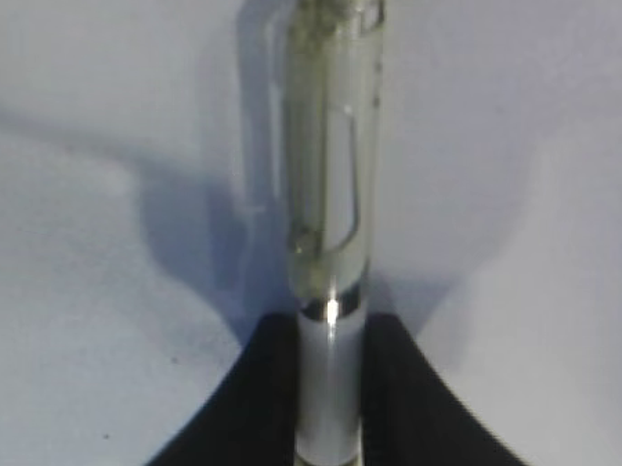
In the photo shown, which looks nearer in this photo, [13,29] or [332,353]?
[13,29]

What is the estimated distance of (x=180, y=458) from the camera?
7.8 centimetres

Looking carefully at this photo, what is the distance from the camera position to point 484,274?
4.49 inches

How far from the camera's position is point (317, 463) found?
0.408ft

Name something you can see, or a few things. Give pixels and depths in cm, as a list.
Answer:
- pen barrel (332,223): 10.4 cm

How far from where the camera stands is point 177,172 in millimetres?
102

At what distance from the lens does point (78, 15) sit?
0.299ft

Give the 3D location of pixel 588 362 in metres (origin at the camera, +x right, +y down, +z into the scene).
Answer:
(0.049, 0.023, 0.124)

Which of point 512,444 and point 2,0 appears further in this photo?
point 512,444

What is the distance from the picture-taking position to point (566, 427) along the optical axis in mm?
130

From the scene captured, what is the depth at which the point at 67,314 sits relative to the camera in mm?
113

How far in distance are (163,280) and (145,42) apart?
3.8 centimetres

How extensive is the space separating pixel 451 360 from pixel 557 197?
3.4cm

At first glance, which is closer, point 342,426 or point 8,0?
point 8,0

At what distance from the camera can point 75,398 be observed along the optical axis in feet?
0.395

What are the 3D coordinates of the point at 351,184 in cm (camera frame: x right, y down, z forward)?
(0.6, -0.7, 10.2)

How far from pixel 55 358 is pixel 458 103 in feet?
0.255

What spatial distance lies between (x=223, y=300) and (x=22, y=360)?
3.5 centimetres
